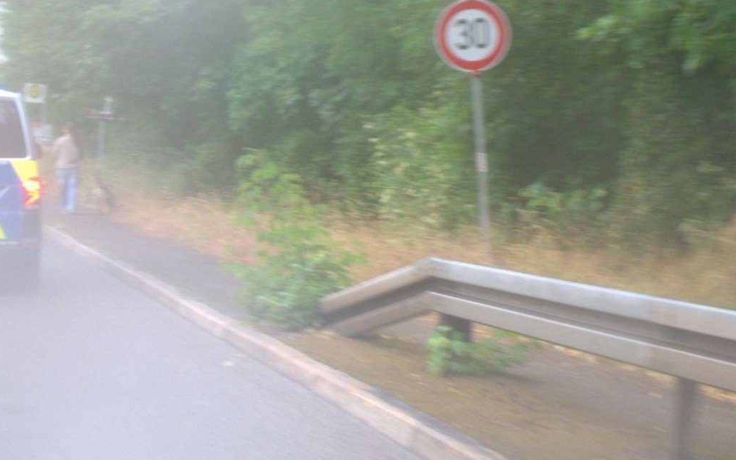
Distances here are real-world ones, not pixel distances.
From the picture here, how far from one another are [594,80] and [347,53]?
11.4 m

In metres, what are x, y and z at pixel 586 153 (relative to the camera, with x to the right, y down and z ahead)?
(2.02, -0.70, 22.80)

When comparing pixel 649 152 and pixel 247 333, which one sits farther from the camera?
pixel 649 152

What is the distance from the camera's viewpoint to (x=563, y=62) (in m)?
21.3

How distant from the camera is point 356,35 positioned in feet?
93.7

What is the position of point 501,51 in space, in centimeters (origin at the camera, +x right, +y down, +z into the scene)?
(109, -145, 2017)

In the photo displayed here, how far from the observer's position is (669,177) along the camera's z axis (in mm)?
20801

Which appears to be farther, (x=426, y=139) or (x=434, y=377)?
(x=426, y=139)

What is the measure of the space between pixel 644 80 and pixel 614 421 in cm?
945

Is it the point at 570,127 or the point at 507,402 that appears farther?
the point at 570,127

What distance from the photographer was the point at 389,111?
29.1 meters

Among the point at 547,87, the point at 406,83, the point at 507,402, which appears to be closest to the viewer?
the point at 507,402

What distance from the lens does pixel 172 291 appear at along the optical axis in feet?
75.0

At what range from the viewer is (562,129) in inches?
851

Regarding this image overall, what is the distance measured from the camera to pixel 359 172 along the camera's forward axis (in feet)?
100

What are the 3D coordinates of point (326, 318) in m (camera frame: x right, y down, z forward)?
(-0.29, 0.61, 17.37)

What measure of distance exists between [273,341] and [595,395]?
150 inches

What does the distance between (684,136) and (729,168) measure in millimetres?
930

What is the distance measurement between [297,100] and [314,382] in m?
18.0

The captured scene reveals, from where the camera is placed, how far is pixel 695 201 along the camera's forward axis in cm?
2044

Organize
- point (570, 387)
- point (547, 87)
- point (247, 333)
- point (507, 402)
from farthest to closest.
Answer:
point (547, 87) → point (247, 333) → point (570, 387) → point (507, 402)

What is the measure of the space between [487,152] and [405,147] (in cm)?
697

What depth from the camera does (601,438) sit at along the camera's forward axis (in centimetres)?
1122
